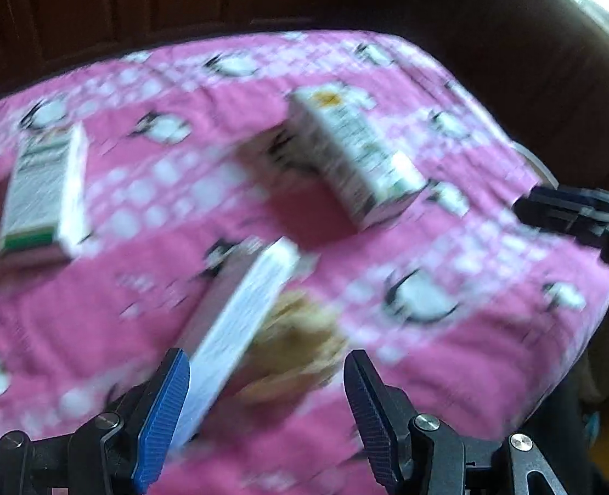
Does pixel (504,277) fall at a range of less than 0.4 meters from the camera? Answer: Yes
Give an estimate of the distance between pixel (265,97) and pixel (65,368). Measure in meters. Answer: The distance is about 0.271 meters.
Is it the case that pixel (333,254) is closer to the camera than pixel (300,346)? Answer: No
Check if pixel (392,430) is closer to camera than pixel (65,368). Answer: Yes
